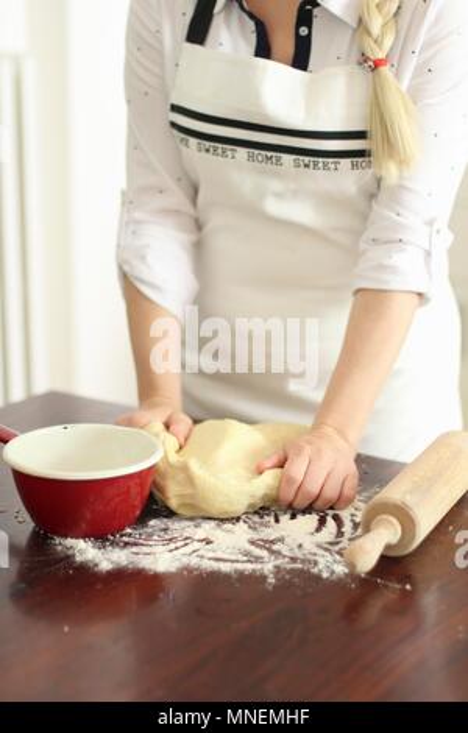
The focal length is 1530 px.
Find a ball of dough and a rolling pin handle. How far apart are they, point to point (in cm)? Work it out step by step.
Ball of dough: at (220, 467), depth ~ 173.6 cm
Rolling pin handle: at (373, 543), depth ~ 150.9 cm
Difference in the image plane ~ 16.5 cm
Depth difference = 173.6 - 150.9 = 22.7 cm
Straight-line distance = sqrt(difference in the image plane**2 + depth difference**2) = sqrt(16.5**2 + 22.7**2) = 28.1 cm
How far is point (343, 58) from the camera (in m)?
1.932
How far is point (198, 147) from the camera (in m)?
2.020
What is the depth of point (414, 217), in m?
1.872
